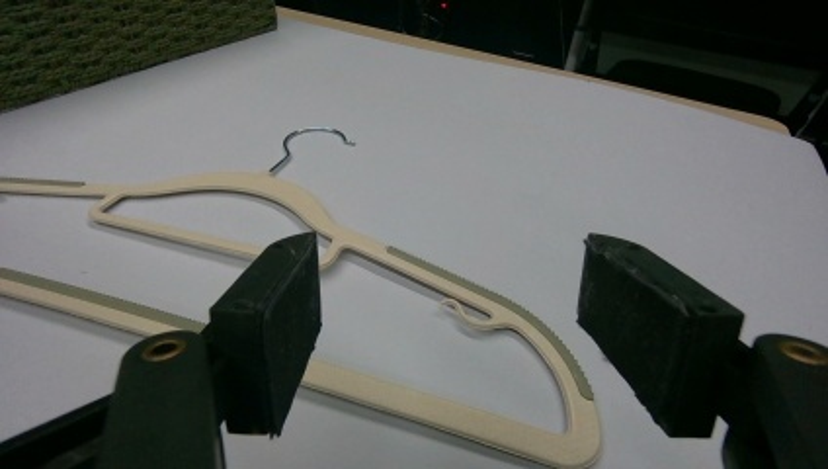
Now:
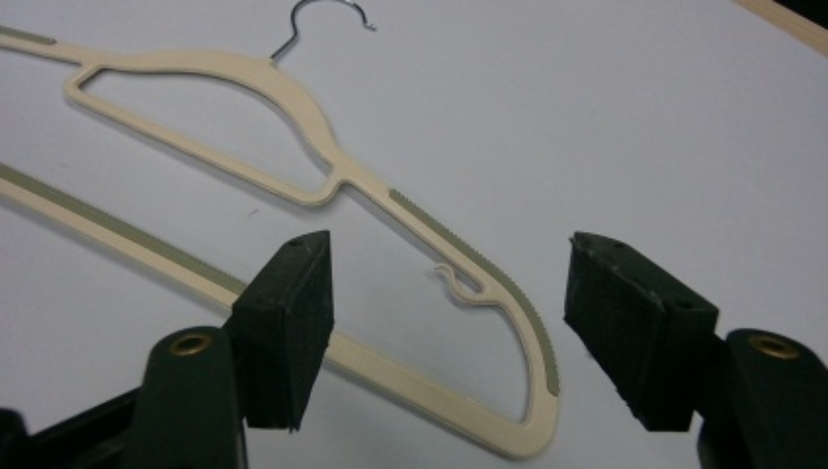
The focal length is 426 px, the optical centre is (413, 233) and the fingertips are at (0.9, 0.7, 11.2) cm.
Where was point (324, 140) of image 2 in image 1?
[321, 220]
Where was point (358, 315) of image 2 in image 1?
[373, 356]
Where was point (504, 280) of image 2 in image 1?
[510, 306]
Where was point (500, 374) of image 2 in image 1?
[529, 390]
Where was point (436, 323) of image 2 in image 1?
[452, 353]
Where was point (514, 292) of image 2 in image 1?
[522, 314]
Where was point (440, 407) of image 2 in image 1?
[473, 428]
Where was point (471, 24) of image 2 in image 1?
[435, 133]
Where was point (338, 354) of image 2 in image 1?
[352, 387]
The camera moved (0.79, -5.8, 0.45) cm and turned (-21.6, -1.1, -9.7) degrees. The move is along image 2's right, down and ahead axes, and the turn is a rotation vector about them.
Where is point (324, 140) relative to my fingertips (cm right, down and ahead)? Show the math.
In image 1: (321, 220)
Lens distortion: small
With the camera's turn undone = (321, 220) rotated by (21.6, 1.1, 9.7) degrees = (340, 33)
Disparity in y = 33 - 140 = -107 px
Pixels from centre = 33 - 233 = -200 px
Depth = (focal length × move down - pixels from centre × move ahead) / disparity = (426 × (-5.8) - (-200) × 0.45) / (-107) = (-2470.8 - (-90)) / (-107) = -2380.8 / (-107) = 22.3 cm
Right of the camera = (x - centre x) × depth / focal length = (324 - 413) × 22.3 / 426 = -4.7 cm
Down from the camera = (y - centre y) × depth / focal length = (140 - 233) × 22.3 / 426 = -4.9 cm
From the fingertips = (right, down, depth) - fingertips = (-4.7, -4.9, 22.3) - (0.9, 0.7, 11.2) = (-5.6, -5.6, 11.1) cm
Between the fingers? no
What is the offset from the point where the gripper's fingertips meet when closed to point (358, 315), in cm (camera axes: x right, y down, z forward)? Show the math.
In image 1: (373, 356)
Lens distortion: small
With the camera's turn undone = (373, 356) rotated by (21.6, 1.1, 9.7) degrees = (376, 185)
Disparity in y = 185 - 315 = -130 px
Pixels from centre = 185 - 233 = -48 px
Depth = (focal length × move down - pixels from centre × move ahead) / disparity = (426 × (-5.8) - (-48) × 0.45) / (-130) = (-2470.8 - (-21.6)) / (-130) = -2449.2 / (-130) = 18.8 cm
Right of the camera = (x - centre x) × depth / focal length = (358 - 413) × 18.8 / 426 = -2.4 cm
Down from the camera = (y - centre y) × depth / focal length = (315 - 233) × 18.8 / 426 = 3.6 cm
From the fingertips = (right, down, depth) - fingertips = (-2.4, 3.6, 18.8) - (0.9, 0.7, 11.2) = (-3.3, 2.9, 7.6) cm
Between the fingers? no
